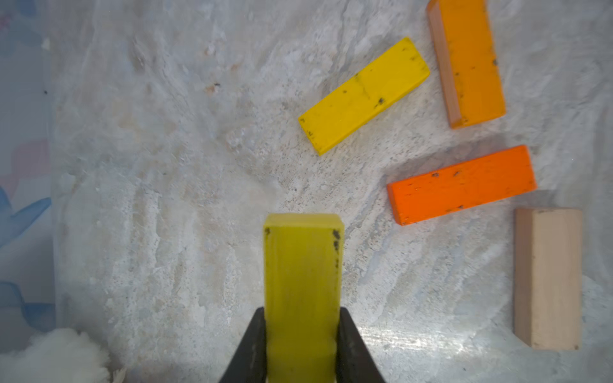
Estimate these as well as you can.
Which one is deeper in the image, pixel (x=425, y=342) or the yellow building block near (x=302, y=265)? Pixel (x=425, y=342).
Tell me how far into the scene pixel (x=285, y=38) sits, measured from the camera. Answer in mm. 166mm.
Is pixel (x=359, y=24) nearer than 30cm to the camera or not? Yes.
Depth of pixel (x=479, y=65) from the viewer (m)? 0.140m.
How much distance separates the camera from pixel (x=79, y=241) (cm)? 19.6cm.
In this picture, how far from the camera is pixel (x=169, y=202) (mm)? 184mm.
